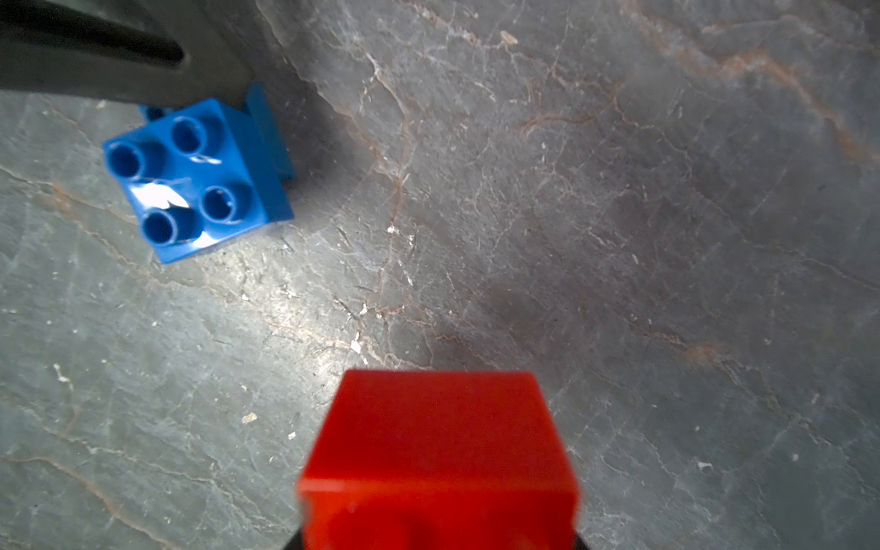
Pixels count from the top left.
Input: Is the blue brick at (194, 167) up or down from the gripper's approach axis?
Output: Go up.
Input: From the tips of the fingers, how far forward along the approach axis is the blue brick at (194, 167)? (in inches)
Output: Around 1.0 in to go.
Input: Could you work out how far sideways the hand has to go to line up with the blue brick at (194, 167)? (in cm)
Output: 6.8 cm to the left or so.
